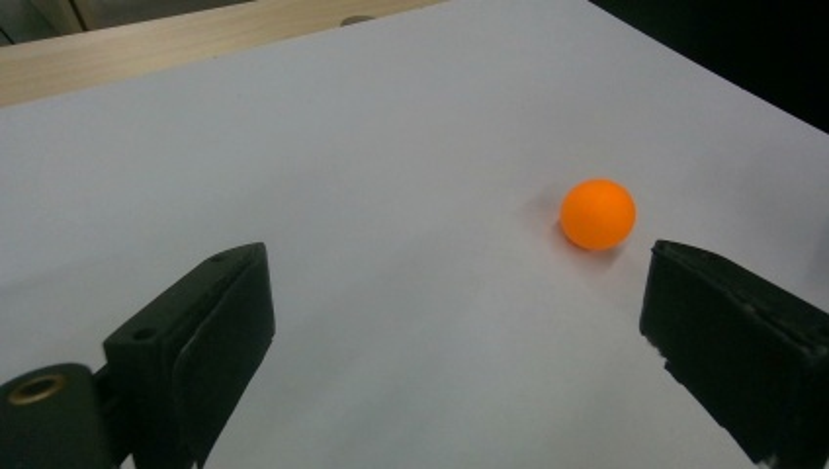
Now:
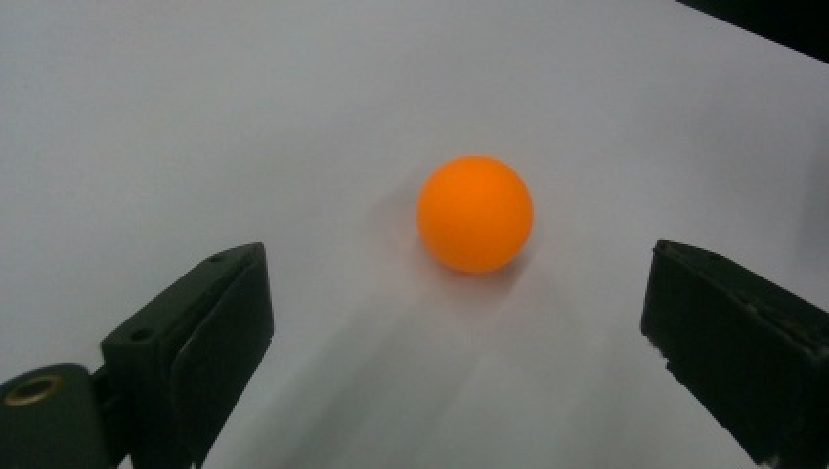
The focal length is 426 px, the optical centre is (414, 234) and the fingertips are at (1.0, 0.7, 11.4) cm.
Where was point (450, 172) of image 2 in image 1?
[587, 186]
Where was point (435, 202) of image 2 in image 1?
[576, 202]
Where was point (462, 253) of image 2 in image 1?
[590, 234]
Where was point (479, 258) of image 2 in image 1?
[598, 240]
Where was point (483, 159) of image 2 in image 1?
[606, 181]
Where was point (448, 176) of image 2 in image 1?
[585, 188]
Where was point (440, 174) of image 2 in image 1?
[580, 187]
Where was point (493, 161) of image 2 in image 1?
[612, 183]
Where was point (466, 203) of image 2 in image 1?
[597, 205]
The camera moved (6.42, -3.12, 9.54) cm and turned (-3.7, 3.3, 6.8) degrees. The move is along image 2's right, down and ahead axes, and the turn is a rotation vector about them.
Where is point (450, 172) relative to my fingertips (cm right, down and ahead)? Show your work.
In image 1: (587, 186)
Lens distortion: small
With the camera's turn undone = (587, 186) rotated by (3.7, -3.3, -6.8) degrees = (552, 141)
Disparity in x = 552 − 450 = 102 px
Pixels from centre = 552 − 414 = 138 px
Depth = (focal length × move right − pixels from centre × move ahead) / disparity = (426 × 6.42 − 138 × 9.54) / 102 = (2734.92 − 1316.52) / 102 = 1418.4 / 102 = 13.9 cm
Right of the camera = (x − centre x) × depth / focal length = (450 − 414) × 13.9 / 426 = 1.2 cm
Down from the camera = (y − centre y) × depth / focal length = (172 − 234) × 13.9 / 426 = -2.0 cm
Offset = (right, down, depth) − fingertips = (1.2, -2.0, 13.9) − (1.0, 0.7, 11.4) = (0.2, -2.7, 2.5) cm
Between the fingers? no
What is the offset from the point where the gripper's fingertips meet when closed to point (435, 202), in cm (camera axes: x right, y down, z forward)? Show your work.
In image 1: (576, 202)
Lens distortion: small
With the camera's turn undone = (576, 202) rotated by (3.7, -3.3, -6.8) degrees = (543, 158)
Disparity in x = 543 − 435 = 108 px
Pixels from centre = 543 − 414 = 129 px
Depth = (focal length × move right − pixels from centre × move ahead) / disparity = (426 × 6.42 − 129 × 9.54) / 108 = (2734.92 − 1230.66) / 108 = 1504.26 / 108 = 13.9 cm
Right of the camera = (x − centre x) × depth / focal length = (435 − 414) × 13.9 / 426 = 0.7 cm
Down from the camera = (y − centre y) × depth / focal length = (202 − 234) × 13.9 / 426 = -1.0 cm
Offset = (right, down, depth) − fingertips = (0.7, -1.0, 13.9) − (1.0, 0.7, 11.4) = (-0.3, -1.7, 2.5) cm
Between the fingers? no
